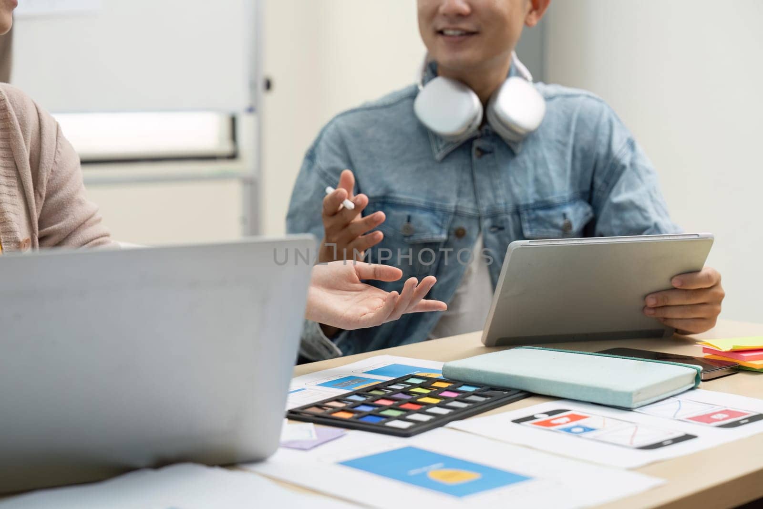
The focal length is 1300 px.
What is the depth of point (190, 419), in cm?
101.1
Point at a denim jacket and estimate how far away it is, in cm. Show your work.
Location: (472, 195)
Endpoints: (289, 229), (649, 161)
Apparent size = sqrt((649 - 289)^2 + (229 - 161)^2) = 366 px
Actual size ≈ 49.4 cm
Distance = focal length * actual size / apparent size = 1300 * 49.4 / 366 = 175.5 cm
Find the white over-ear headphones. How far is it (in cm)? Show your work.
Location: (467, 106)
Endpoints: (414, 108), (545, 106)
Apparent size = sqrt((545 - 414)^2 + (108 - 106)^2) = 131 px
Actual size ≈ 17.5 cm
Distance = focal length * actual size / apparent size = 1300 * 17.5 / 131 = 173.7 cm
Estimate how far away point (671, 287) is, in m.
1.433
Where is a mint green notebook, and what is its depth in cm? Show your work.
Location: (578, 374)
Endpoints: (442, 367), (699, 383)
Apparent size = sqrt((699 - 442)^2 + (383 - 367)^2) = 257 px
Actual size ≈ 23.8 cm
Distance = focal length * actual size / apparent size = 1300 * 23.8 / 257 = 120.4 cm
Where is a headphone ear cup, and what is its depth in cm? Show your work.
Location: (516, 109)
Endpoints: (504, 139), (526, 80)
Apparent size = sqrt((526 - 504)^2 + (139 - 80)^2) = 63 px
Actual size ≈ 8.4 cm
Distance = focal length * actual size / apparent size = 1300 * 8.4 / 63 = 173.3 cm
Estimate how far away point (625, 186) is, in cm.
173.8
